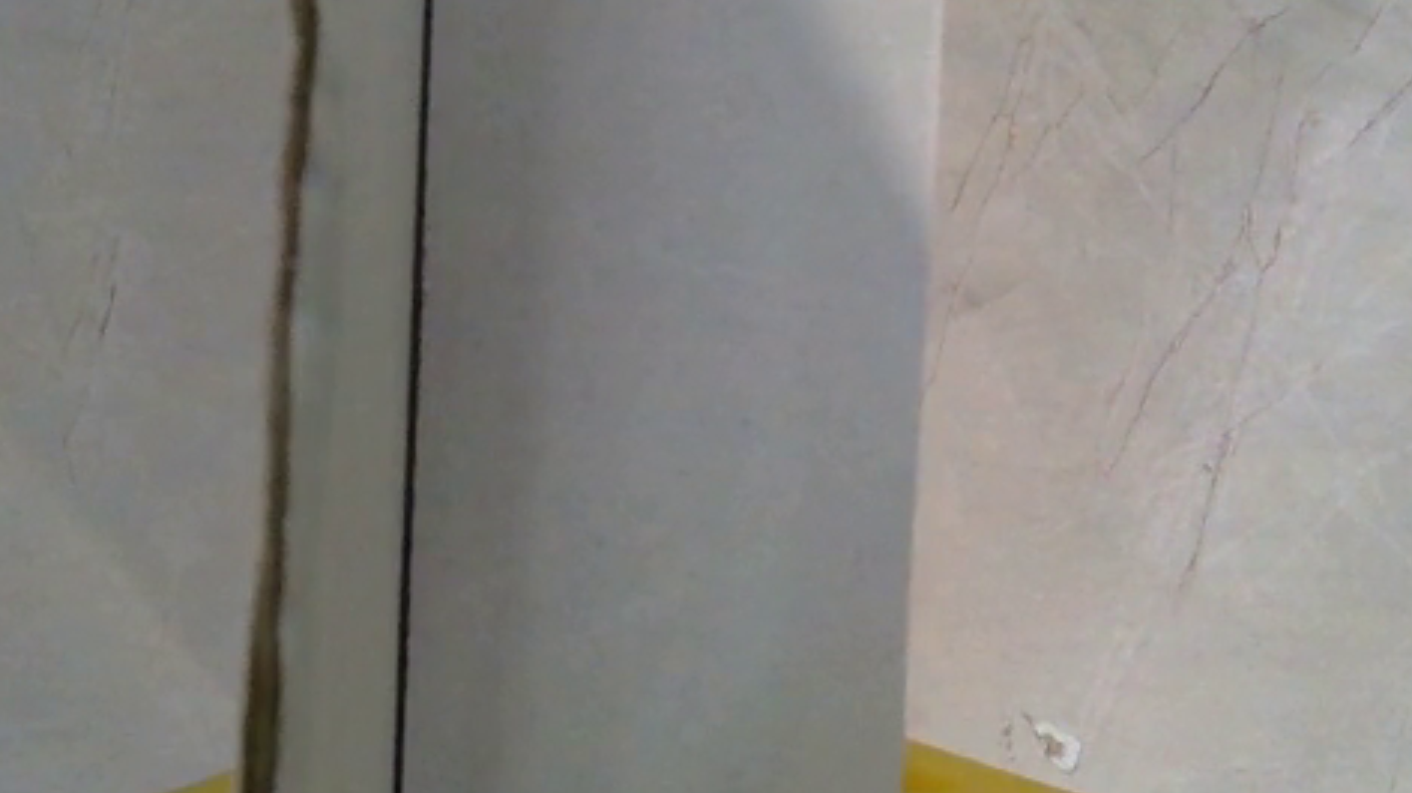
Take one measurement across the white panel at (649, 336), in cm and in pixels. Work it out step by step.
Actual size ≈ 2.7 cm
Opposite edges: (419, 328), (921, 347)
Size in the image = √((921 − 419)² + (347 − 328)²) = 502 px
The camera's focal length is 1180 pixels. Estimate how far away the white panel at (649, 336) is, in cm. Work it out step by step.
Depth = focal length × actual size / size in the image = 1180 × 2.7 / 502 = 6.3 cm
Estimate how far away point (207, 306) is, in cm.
18.9
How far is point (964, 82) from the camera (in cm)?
18.8
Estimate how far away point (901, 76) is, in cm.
6.4
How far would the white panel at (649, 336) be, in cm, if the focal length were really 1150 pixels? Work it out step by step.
Depth = focal length × actual size / size in the image = 1150 × 2.7 / 502 = 6.2 cm
